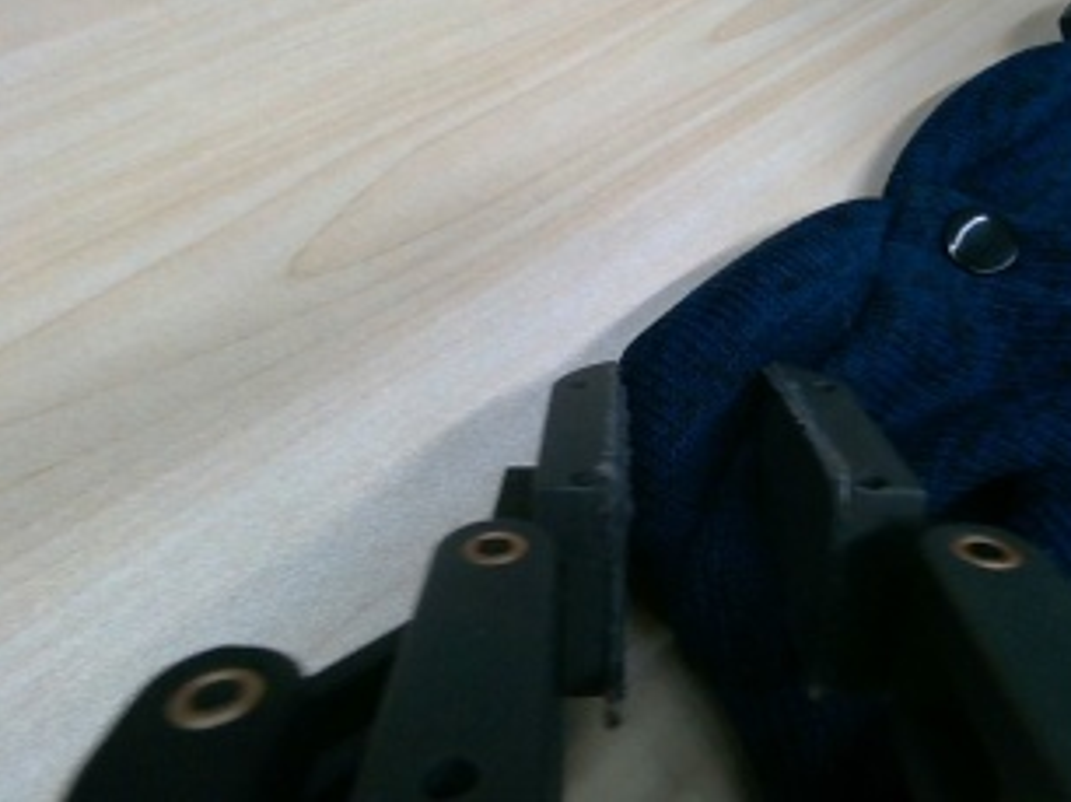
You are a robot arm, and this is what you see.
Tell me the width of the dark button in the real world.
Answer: 1.1cm
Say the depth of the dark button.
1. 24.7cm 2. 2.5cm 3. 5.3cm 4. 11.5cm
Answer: 4. 11.5cm
